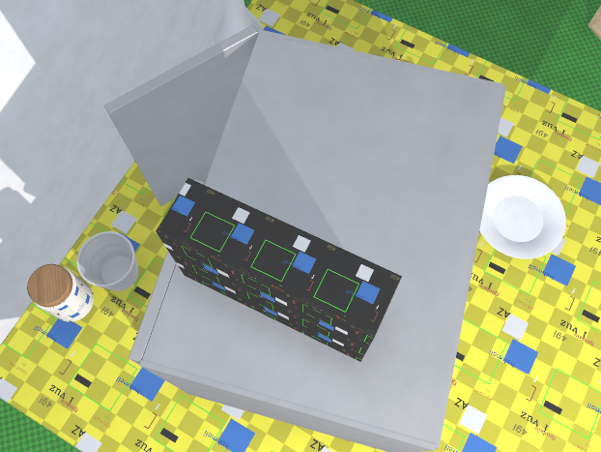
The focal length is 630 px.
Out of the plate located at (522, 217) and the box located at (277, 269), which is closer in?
the box
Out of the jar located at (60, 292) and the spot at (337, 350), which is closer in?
the spot at (337, 350)
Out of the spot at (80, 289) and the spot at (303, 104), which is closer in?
the spot at (303, 104)
